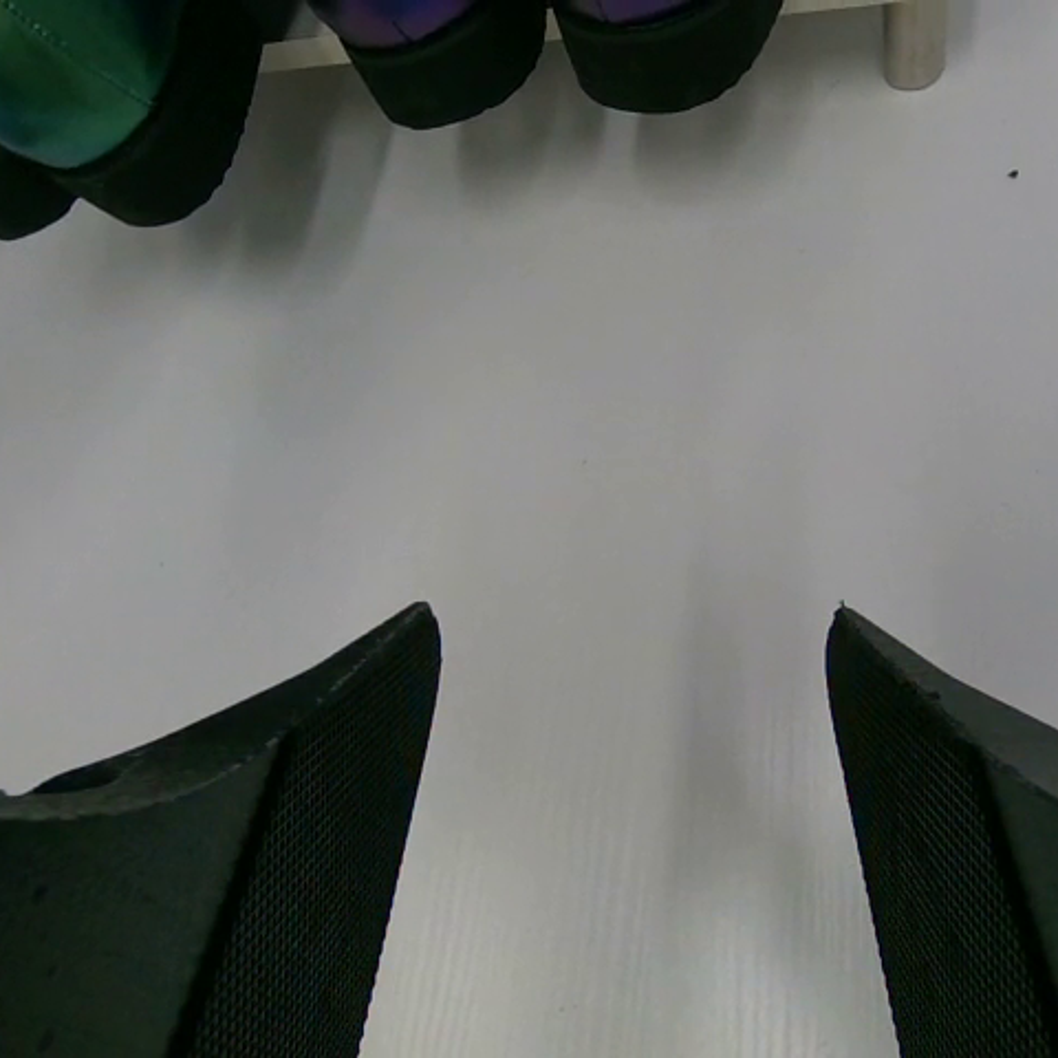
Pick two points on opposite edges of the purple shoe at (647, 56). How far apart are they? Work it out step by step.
Actual size ≈ 6.5 cm
Edges: (569, 56), (757, 56)
Apparent size = 757 - 569 = 188 px
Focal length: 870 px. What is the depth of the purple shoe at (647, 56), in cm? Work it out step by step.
Depth = focal length * actual size / apparent size = 870 * 6.5 / 188 = 30.1 cm
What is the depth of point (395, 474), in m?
0.366
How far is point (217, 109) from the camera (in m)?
0.323
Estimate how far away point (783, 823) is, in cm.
28.2
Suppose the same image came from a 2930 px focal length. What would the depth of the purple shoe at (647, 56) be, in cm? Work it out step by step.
Depth = focal length * actual size / apparent size = 2930 * 6.5 / 188 = 101.3 cm
